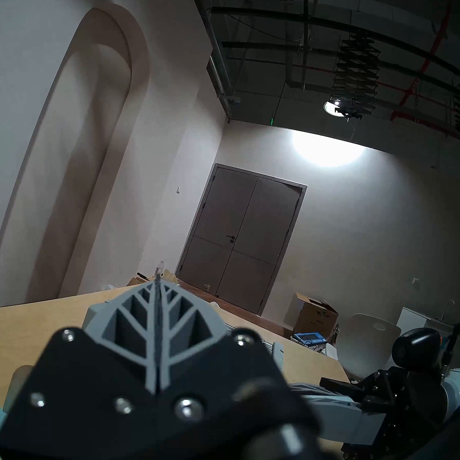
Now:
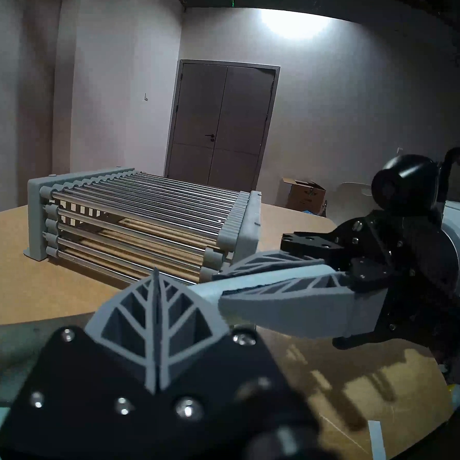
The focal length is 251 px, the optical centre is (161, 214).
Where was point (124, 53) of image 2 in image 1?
[169, 151]
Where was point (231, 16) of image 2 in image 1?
[269, 133]
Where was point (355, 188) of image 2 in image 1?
[368, 320]
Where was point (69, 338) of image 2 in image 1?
on the gripper
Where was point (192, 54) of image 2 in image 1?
[227, 160]
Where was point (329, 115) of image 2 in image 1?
[350, 239]
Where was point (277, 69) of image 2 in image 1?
[304, 188]
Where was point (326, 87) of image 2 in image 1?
[350, 212]
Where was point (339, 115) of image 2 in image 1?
[360, 240]
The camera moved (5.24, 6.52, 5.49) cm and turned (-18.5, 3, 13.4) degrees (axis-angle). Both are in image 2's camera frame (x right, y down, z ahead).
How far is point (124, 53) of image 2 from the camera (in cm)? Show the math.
Match in image 1: (169, 151)
Lens distortion: too large to triangulate
Estimated depth ≈ 216.8 cm
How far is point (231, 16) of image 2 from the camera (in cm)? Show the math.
Match in image 1: (269, 133)
Lens distortion: too large to triangulate
Estimated depth ≈ 345.1 cm
